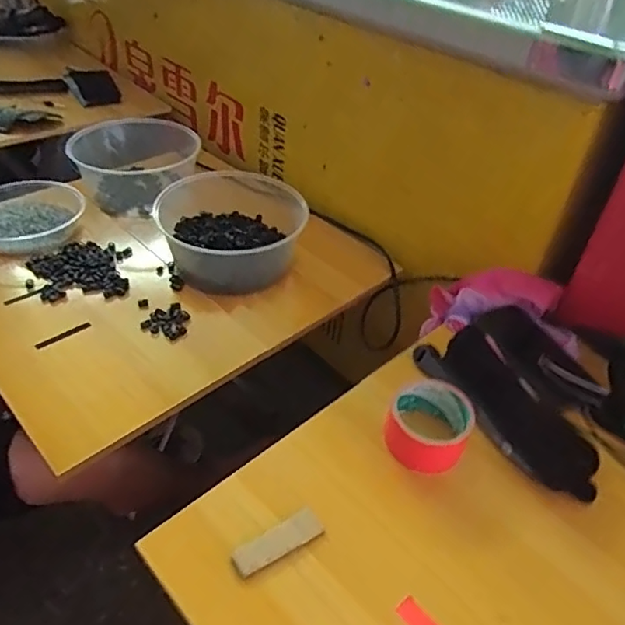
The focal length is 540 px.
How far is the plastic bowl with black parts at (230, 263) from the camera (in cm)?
86.7
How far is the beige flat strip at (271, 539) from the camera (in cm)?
48.8
